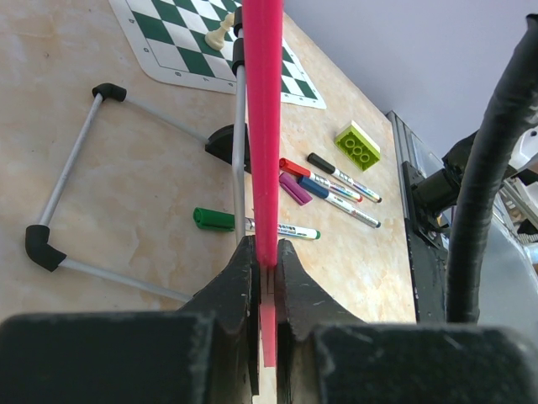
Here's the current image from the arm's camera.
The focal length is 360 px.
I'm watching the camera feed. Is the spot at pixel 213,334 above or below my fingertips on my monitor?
In the frame, the spot at pixel 213,334 is below the fingertips.
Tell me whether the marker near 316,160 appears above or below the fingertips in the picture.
The marker near 316,160 appears above the fingertips in the picture.
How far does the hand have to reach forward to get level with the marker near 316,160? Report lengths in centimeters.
Something like 24.4 centimetres.
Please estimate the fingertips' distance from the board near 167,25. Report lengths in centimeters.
34.2 centimetres, roughly.
